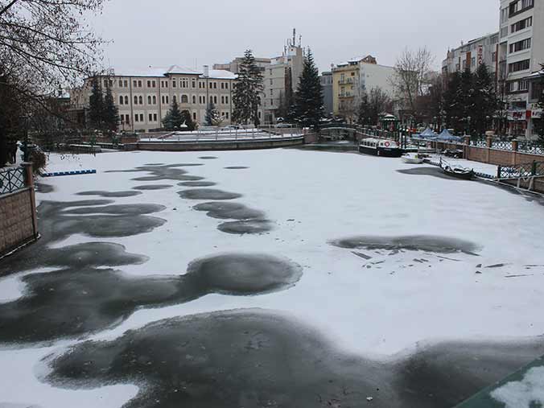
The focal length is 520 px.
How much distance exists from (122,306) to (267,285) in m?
2.78

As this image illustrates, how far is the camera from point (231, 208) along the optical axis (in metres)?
18.6

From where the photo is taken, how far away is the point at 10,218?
12682 mm

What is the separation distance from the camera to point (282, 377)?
6531mm

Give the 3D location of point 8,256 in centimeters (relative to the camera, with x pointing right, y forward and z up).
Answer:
(-633, 1242, -126)

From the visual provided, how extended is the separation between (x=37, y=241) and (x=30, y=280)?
3.80 metres

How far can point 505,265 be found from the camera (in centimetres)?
1130

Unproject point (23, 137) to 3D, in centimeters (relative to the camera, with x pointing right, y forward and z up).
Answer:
(-1145, 2386, 308)

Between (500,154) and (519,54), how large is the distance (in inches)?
1133

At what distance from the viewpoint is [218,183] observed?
25.6 m

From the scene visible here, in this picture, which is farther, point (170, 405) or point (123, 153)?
point (123, 153)

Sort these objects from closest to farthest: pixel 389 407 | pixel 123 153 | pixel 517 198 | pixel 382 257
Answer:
pixel 389 407 < pixel 382 257 < pixel 517 198 < pixel 123 153

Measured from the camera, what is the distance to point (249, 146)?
2066 inches

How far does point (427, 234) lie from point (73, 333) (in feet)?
31.7

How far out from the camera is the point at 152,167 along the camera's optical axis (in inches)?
1335

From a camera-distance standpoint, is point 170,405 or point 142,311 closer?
point 170,405

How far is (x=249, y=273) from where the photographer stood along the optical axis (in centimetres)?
1102

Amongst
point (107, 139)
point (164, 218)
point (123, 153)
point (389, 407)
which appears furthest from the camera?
point (107, 139)

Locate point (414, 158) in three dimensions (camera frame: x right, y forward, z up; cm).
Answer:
(1040, 3786, 330)

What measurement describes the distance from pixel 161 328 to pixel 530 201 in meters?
16.5

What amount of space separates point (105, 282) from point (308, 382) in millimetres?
5594

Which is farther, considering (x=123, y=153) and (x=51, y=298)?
(x=123, y=153)

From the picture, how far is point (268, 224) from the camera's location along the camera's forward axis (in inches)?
623
